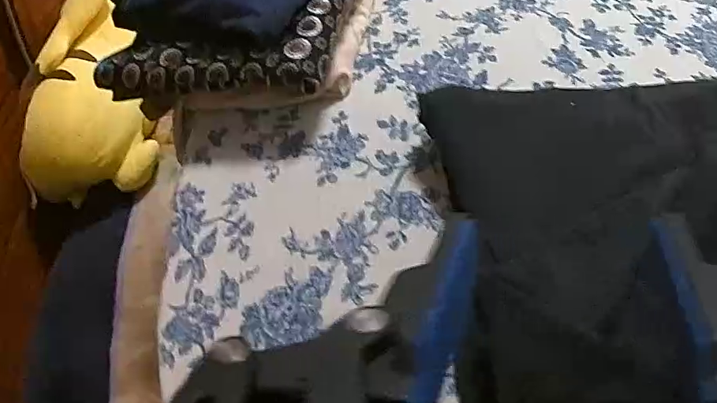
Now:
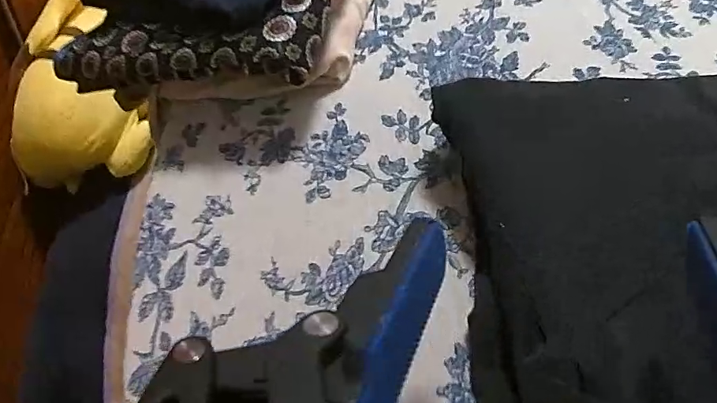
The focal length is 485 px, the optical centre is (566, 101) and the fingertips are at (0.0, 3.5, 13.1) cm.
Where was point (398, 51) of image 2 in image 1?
[389, 71]
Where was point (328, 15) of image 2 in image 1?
[334, 39]
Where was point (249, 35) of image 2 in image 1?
[272, 53]
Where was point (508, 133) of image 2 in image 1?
[476, 127]
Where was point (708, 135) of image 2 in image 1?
[641, 130]
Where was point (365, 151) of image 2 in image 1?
[364, 147]
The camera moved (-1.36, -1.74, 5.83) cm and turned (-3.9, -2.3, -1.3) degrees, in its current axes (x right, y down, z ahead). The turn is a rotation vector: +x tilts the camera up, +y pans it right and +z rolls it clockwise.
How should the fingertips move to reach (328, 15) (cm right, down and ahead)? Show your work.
In image 1: (334, 39)
Lens distortion: too large to triangulate
Depth by eye ≈ 22.8 cm
Right of the camera ≈ -12.4 cm
Down from the camera ≈ -4.5 cm
Offset = (right, down, depth) - fingertips = (-12.4, -4.5, 22.8) - (0.0, 3.5, 13.1) = (-12.4, -8.0, 9.7) cm
Would closing now pinch that exact spot? no
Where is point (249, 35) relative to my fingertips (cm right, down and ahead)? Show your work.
In image 1: (272, 53)
Lens distortion: significant, but it mostly cancels in the depth
Corrected for the turn = (272, 53) rotated by (3.9, 2.3, 1.3) degrees = (297, 15)
Shift in x = 297 - 249 = 48 px
Pixels from centre = 297 - 566 = -269 px
Depth = (focal length * move right - pixels from centre * move ahead) / shift = (485 * (-1.36) - (-269) * 5.83) / 48 = (-659.6 - (-1568.27)) / 48 = 908.67 / 48 = 18.9 cm
Right of the camera ≈ -14.7 cm
Down from the camera ≈ -3.1 cm
Offset = (right, down, depth) - fingertips = (-14.7, -3.1, 18.9) - (0.0, 3.5, 13.1) = (-14.7, -6.6, 5.8) cm
Would closing now pinch that exact spot? no
